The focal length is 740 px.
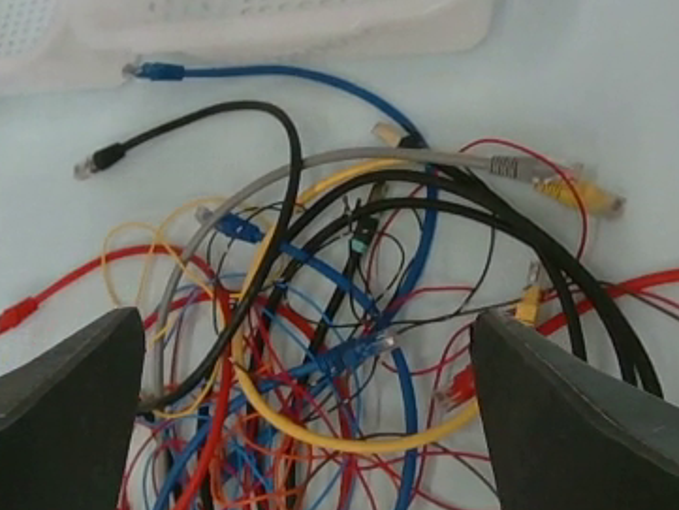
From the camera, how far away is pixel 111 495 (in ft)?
0.411

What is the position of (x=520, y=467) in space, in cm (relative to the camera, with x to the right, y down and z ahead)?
(2.9, 3.4, 11.8)

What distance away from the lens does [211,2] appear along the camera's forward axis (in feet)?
1.630

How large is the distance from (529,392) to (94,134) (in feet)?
1.626

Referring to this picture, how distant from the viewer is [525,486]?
11.6cm

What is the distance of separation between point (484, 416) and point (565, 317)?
0.223 metres

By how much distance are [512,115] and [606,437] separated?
33.2 centimetres

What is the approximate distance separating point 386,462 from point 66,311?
0.873ft

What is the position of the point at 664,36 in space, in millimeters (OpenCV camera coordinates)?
(162, -109, 369)

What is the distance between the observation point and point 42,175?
0.563m

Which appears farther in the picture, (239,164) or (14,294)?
(14,294)

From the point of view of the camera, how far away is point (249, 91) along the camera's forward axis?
19.16 inches

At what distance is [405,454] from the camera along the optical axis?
35.3cm

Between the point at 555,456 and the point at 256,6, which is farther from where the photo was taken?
the point at 256,6

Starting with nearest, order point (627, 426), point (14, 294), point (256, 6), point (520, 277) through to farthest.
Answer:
point (627, 426) < point (520, 277) < point (256, 6) < point (14, 294)

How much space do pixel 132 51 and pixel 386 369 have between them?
0.221 metres

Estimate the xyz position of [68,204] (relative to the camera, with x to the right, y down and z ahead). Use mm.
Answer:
(-202, -38, 541)

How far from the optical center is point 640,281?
34.1cm

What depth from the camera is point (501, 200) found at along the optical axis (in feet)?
1.188

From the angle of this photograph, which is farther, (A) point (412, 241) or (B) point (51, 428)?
(A) point (412, 241)

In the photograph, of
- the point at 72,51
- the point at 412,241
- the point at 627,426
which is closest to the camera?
the point at 627,426

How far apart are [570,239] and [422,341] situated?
9.0cm

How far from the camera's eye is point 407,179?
392 mm
